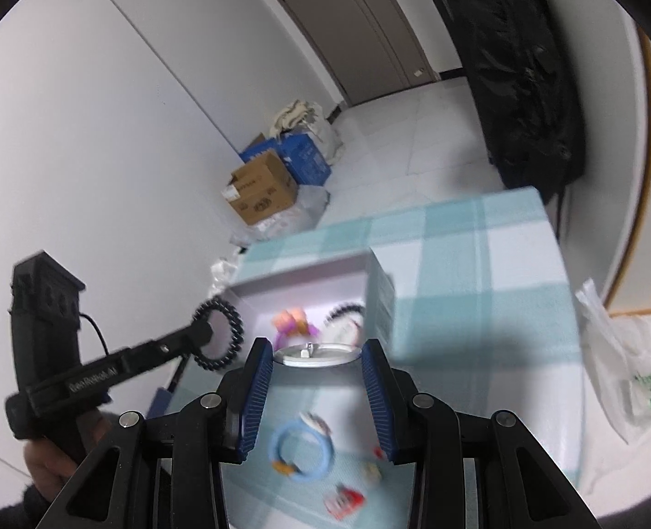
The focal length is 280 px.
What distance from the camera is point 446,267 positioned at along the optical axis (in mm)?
254

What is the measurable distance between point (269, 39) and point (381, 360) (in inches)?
89.91

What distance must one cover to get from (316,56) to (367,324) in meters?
2.510

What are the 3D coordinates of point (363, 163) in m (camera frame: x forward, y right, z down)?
(1.416, 0.200, -0.529)

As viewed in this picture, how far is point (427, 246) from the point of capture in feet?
0.933

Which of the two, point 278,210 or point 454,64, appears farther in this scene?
point 454,64

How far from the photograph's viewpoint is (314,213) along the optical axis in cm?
121.4

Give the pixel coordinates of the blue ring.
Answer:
(302, 453)

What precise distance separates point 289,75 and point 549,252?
2129mm

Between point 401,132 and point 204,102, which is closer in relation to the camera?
point 204,102

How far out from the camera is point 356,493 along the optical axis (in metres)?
0.153

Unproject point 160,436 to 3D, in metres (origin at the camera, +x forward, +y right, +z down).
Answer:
(0.060, -0.047, 0.049)

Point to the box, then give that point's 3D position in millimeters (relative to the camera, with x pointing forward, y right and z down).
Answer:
[379,294], at (225, 44, 24)

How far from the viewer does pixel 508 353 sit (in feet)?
0.556

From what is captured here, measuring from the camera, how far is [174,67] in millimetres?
983

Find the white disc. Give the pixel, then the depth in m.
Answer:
(318,353), 0.126 m

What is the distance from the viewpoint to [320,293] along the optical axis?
11.29 inches

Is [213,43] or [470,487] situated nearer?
[470,487]

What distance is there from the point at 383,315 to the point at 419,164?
112.7 centimetres

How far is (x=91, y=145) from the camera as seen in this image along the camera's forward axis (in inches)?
27.85
